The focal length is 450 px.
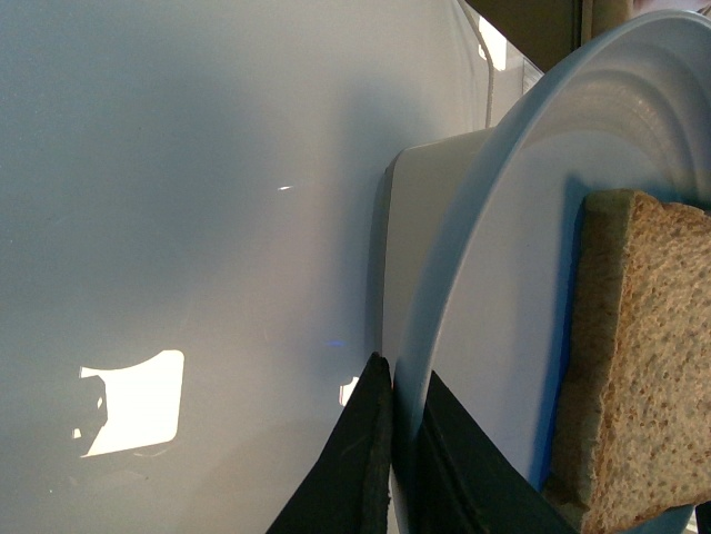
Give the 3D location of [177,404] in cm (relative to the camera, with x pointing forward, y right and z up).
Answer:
(31.1, -12.5, -9.2)

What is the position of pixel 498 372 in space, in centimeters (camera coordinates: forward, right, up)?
(13.2, 4.3, -2.9)

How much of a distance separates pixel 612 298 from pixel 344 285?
11.52 inches

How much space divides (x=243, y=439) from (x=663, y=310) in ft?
0.98

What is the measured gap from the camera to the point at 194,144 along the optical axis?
32.3 cm

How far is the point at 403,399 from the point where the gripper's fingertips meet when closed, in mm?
19

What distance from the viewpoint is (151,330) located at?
0.985 ft

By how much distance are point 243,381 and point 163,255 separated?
0.377 ft

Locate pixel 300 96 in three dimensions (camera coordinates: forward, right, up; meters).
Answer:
(0.388, -0.048, 0.155)

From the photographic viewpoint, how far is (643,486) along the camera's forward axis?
0.15m

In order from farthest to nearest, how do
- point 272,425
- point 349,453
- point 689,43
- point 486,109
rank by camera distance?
point 486,109, point 272,425, point 689,43, point 349,453

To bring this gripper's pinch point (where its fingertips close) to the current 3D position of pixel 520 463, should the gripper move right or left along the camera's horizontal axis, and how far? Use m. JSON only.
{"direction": "right", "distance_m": 0.045}

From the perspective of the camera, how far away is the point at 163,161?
30.8cm

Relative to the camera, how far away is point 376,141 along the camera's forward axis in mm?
444

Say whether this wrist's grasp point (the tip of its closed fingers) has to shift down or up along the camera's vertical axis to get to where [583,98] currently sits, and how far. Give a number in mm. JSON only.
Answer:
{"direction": "up", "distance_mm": 74}

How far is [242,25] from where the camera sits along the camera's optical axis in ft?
1.15

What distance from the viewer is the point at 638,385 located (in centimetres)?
14.7

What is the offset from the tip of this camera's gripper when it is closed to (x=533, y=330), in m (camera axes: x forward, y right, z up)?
(0.038, 0.048, 0.003)

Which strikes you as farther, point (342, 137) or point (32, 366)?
point (342, 137)

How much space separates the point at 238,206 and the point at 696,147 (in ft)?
0.94

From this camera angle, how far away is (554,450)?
0.15 m

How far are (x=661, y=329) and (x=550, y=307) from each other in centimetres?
4.2

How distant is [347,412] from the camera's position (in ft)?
0.26

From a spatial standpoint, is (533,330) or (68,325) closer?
(533,330)

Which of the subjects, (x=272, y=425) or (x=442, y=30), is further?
(x=442, y=30)

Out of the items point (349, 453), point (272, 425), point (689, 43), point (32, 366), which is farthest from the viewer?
point (272, 425)

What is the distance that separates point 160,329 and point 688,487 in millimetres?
297
